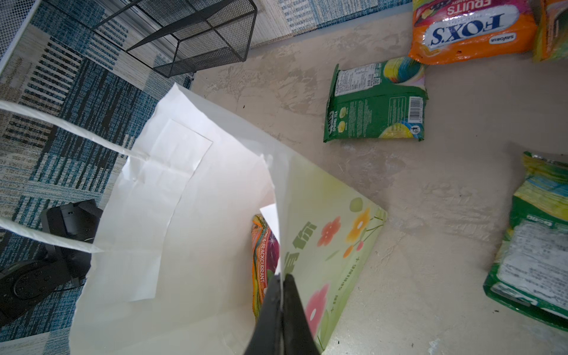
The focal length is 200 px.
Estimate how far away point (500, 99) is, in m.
0.26
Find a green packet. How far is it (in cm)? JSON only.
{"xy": [377, 94], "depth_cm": 30.9}
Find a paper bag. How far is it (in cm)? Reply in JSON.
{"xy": [192, 221], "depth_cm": 22.4}
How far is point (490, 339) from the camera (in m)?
0.21
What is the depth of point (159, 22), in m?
0.57
